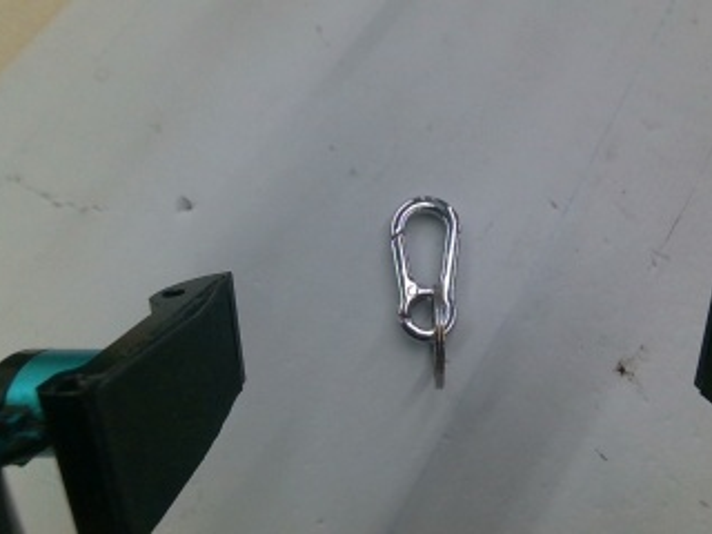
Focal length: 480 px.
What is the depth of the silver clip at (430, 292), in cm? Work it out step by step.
Real size ≈ 1.7 cm
Opposite edges: (399, 292), (452, 292)
Size in pixels = 452 − 399 = 53 px
Depth = focal length × real size ÷ size in pixels = 480 × 1.7 ÷ 53 = 15.4 cm
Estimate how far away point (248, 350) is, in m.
0.151
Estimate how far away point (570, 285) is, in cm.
15.7
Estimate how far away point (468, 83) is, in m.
0.177
